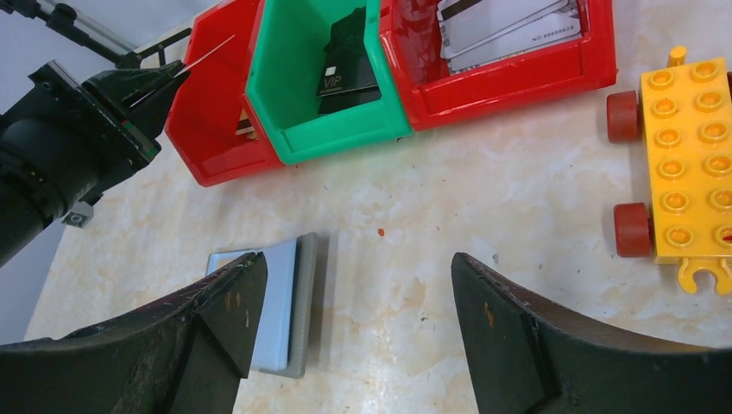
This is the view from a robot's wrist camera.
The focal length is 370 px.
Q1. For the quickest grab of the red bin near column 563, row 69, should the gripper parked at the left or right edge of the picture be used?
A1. right

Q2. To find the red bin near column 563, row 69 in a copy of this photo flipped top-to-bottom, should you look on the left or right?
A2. right

